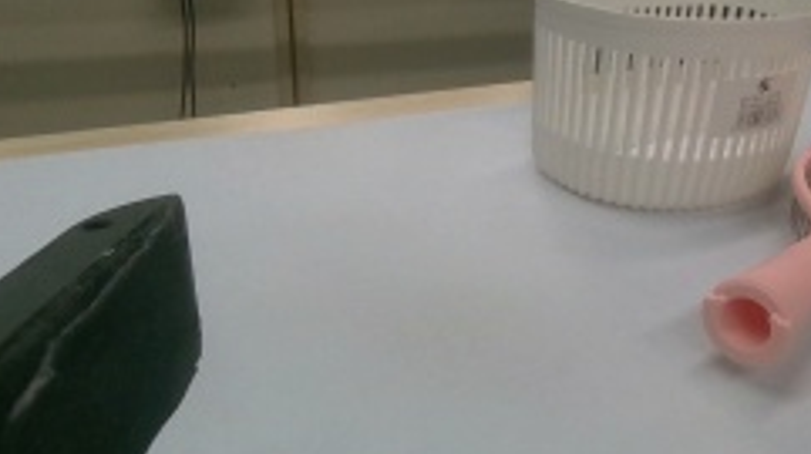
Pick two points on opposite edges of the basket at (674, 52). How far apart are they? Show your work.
Actual span ≈ 14.1 cm
Edge pixels: (535, 11), (807, 90)
Span in the image = √((807 - 535)² + (90 - 11)²) = 283 px
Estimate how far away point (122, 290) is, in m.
0.07
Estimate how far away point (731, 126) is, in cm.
34.9
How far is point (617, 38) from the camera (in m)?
0.34
